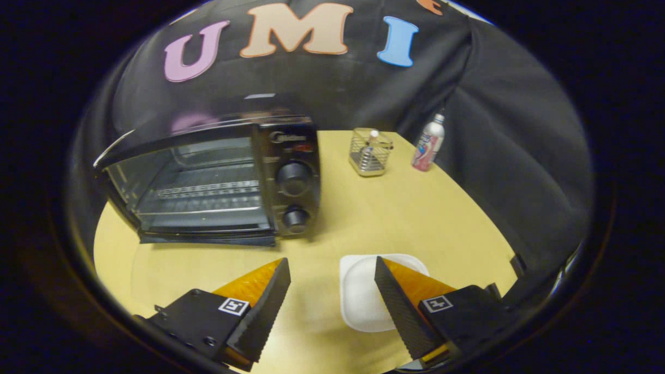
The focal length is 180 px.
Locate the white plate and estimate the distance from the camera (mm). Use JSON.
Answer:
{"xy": [364, 300], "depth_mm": 188}

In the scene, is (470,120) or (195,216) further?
(470,120)

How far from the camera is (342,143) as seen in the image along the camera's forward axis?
22.36 inches

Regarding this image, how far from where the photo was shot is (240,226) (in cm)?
23.3

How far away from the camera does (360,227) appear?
301mm

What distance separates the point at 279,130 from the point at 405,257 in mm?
258

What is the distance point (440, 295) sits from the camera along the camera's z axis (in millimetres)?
69

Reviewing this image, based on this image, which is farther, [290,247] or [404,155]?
[404,155]

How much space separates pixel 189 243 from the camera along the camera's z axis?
219 millimetres

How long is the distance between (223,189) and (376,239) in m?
0.280

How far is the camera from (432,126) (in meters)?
0.402

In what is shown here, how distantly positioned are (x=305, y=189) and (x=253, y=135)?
84 millimetres

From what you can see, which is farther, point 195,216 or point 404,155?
point 404,155

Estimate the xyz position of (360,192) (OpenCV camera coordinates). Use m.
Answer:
(0.058, 0.013, 0.375)

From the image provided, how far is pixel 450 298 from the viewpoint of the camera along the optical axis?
0.192 ft

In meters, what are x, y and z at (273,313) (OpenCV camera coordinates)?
(-0.038, 0.092, 0.082)

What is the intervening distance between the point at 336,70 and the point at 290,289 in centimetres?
68.8

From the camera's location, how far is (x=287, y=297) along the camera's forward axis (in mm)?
188

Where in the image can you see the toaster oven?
(211, 179)
